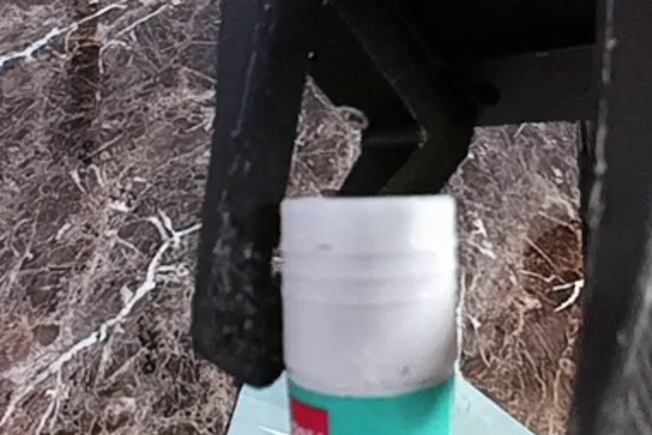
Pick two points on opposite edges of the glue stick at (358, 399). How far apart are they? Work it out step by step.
Physical size ~ 2.1 cm
Edge pixels: (289, 401), (452, 398)
Size in the image = sqrt((452 - 289)**2 + (401 - 398)**2) = 163 px
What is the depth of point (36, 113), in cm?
43.0
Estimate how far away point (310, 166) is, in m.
0.49
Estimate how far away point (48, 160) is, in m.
0.40
